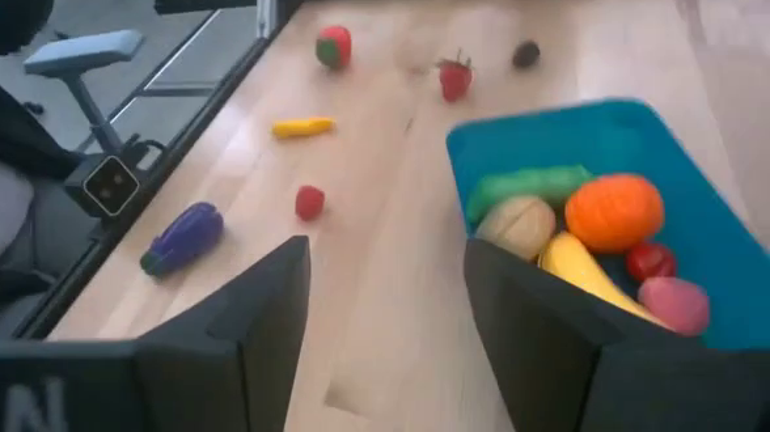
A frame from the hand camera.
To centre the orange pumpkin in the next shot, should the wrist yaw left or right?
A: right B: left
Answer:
A: right
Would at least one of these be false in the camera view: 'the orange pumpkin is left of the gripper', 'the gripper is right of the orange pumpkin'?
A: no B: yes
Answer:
B: yes
